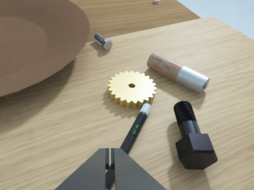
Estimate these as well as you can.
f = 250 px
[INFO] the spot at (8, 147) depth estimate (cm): 18.9
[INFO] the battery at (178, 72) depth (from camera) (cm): 25.3
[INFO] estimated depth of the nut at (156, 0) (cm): 40.9
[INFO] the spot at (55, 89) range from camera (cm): 24.3
